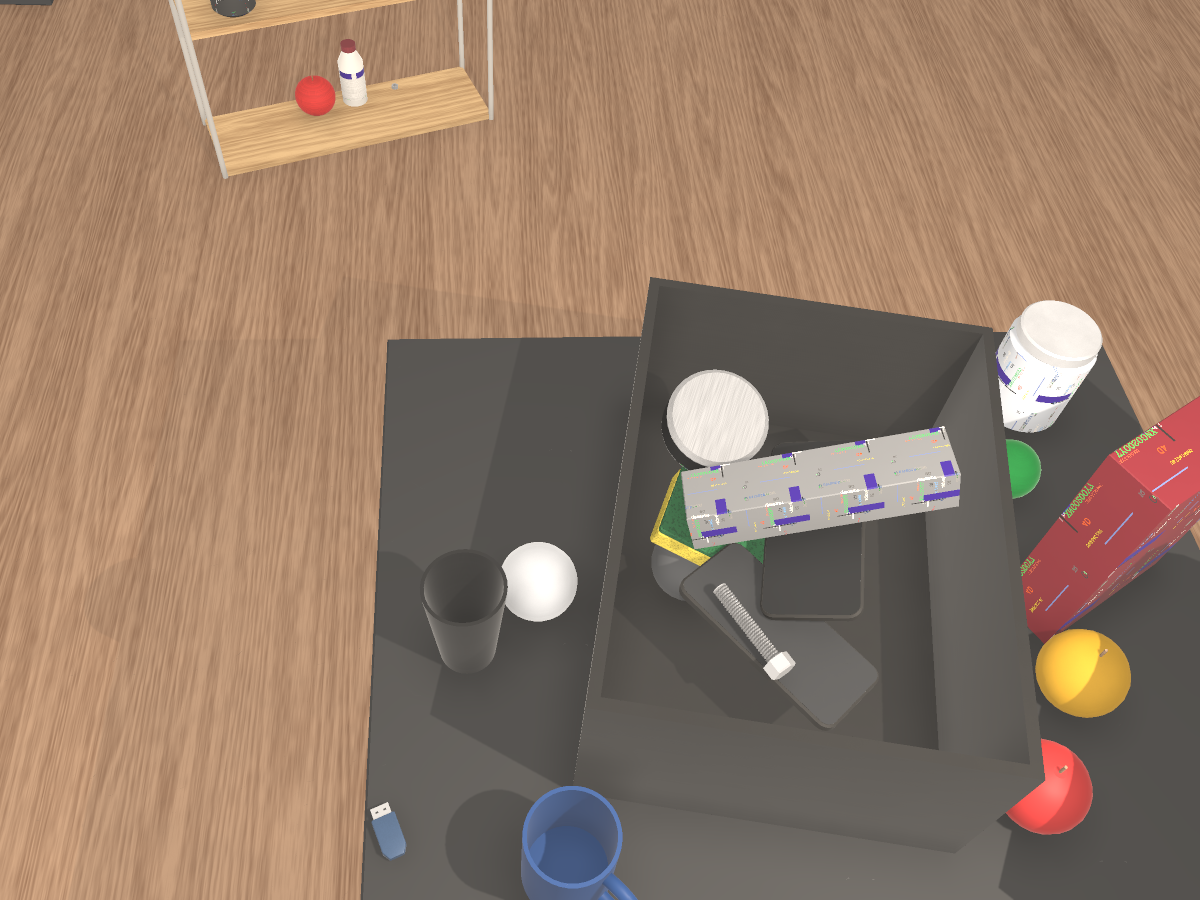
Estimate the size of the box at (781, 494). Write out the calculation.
Actual span ≈ 20.4 cm
Edge pixels: (685, 510), (957, 465)
Span in pixels = √((957 - 685)² + (510 - 465)²) = 276 px
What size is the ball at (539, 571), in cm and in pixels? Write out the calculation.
Actual span ≈ 6.4 cm
Edge pixels: (539, 542), (539, 620)
Span in pixels = 620 - 542 = 78 px
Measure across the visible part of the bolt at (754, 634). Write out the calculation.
Actual span ≈ 8.1 cm
Edge pixels: (718, 586), (785, 673)
Span in pixels = √((785 - 718)² + (673 - 586)²) = 110 px
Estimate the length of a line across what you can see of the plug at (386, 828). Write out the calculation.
Actual span ≈ 4.0 cm
Edge pixels: (378, 806), (397, 857)
Span in pixels = √((397 - 378)² + (857 - 806)²) = 54 px
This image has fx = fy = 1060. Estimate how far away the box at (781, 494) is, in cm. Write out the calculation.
Depth = focal length × actual span / span in pixels = 1060 × 20.4 / 276 = 78.3 cm
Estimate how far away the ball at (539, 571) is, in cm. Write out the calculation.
Depth = focal length × actual span / span in pixels = 1060 × 6.4 / 78 = 87.0 cm
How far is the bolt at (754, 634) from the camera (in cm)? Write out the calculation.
Depth = focal length × actual span / span in pixels = 1060 × 8.1 / 110 = 78.1 cm
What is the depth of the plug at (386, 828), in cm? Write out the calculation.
Depth = focal length × actual span / span in pixels = 1060 × 4.0 / 54 = 78.5 cm
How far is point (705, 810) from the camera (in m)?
0.815
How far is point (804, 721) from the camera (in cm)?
86.8
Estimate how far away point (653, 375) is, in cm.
101.2
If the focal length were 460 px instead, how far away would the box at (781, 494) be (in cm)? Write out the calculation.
Depth = focal length × actual span / span in pixels = 460 × 20.4 / 276 = 34.0 cm
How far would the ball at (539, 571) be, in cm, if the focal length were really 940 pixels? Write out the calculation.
Depth = focal length × actual span / span in pixels = 940 × 6.4 / 78 = 77.1 cm
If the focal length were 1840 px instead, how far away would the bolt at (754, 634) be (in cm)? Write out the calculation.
Depth = focal length × actual span / span in pixels = 1840 × 8.1 / 110 = 135.5 cm
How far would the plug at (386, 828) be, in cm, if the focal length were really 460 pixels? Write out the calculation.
Depth = focal length × actual span / span in pixels = 460 × 4.0 / 54 = 34.1 cm
